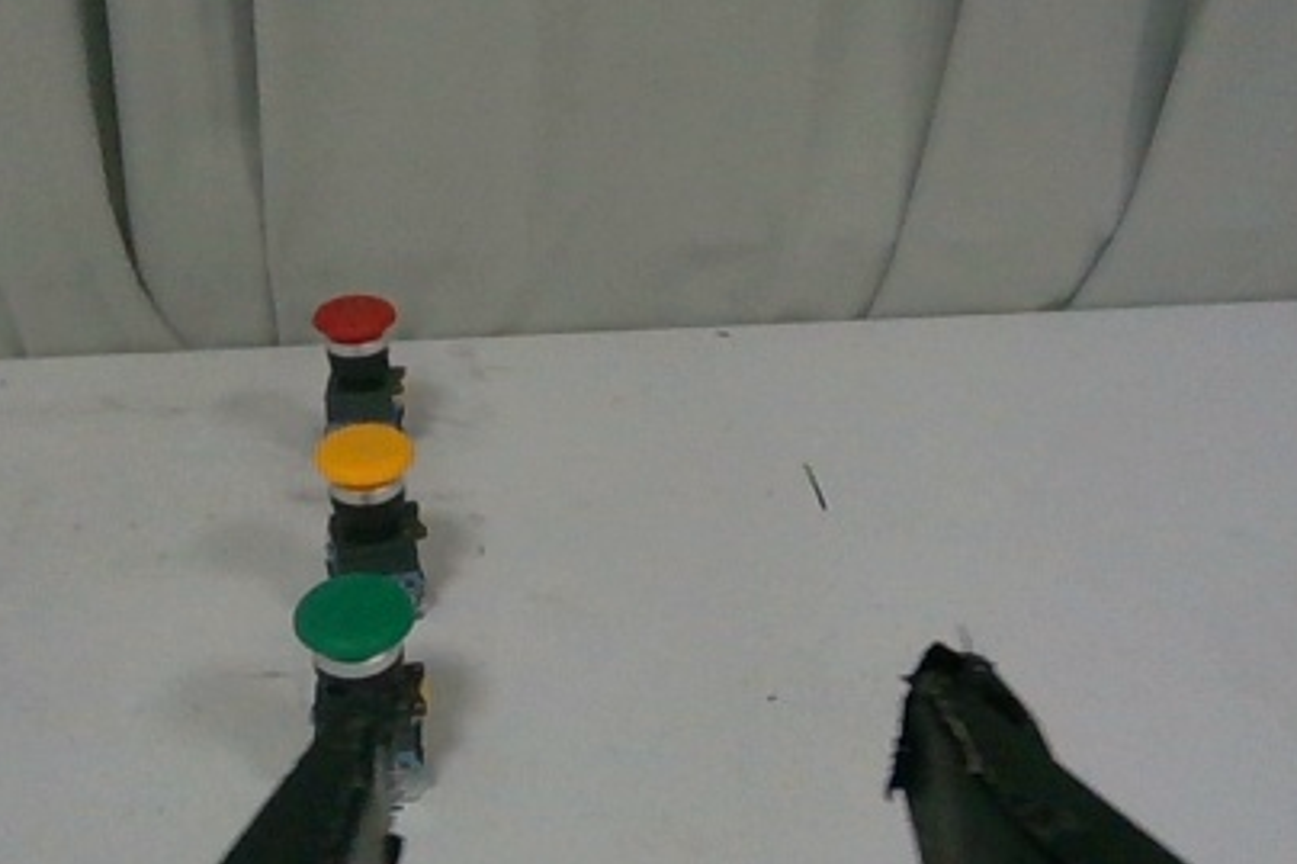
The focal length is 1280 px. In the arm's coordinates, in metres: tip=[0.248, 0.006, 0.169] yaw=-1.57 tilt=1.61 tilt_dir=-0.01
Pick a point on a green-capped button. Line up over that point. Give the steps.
Green-capped button: at (351, 621)
Where the gripper would land: below the image
Error right in the image ~ -0.055 m
Error up in the image ~ 0.242 m
Image right, in the arm's axes = (cos(yaw), sin(yaw)) = (cos(-1.57), sin(-1.57)) = (0.001, -1.000)
Image up, in the arm's axes = (-sin(yaw), cos(yaw)) = (1.000, 0.001)
Move = error right * image right + error up * image up = -0.055 * (0.001, -1.000) + 0.242 * (1.000, 0.001) = (0.242, 0.055) m
New position = tip + move = (0.248, 0.006) + (0.242, 0.055) = (0.490, 0.061) m
Distance to move = sqrt(0.242**2 + 0.055**2) = 0.248 m
Lined up already (within 0.02 m)? 0.248 >= 0.02, so no
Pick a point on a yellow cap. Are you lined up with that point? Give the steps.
Yellow cap: at (367, 454)
Where the gripper would land: below the image
Error right in the image ~ -0.058 m
Error up in the image ~ 0.339 m
Image right, in the arm's axes = (cos(yaw), sin(yaw)) = (cos(-1.57), sin(-1.57)) = (0.001, -1.000)
Image up, in the arm's axes = (-sin(yaw), cos(yaw)) = (1.000, 0.001)
Move = error right * image right + error up * image up = -0.058 * (0.001, -1.000) + 0.339 * (1.000, 0.001) = (0.339, 0.058) m
New position = tip + move = (0.248, 0.006) + (0.339, 0.058) = (0.587, 0.064) m
Distance to move = sqrt(0.339**2 + 0.058**2) = 0.344 m
Lined up (within 0.02 m)? 0.344 >= 0.02, so no
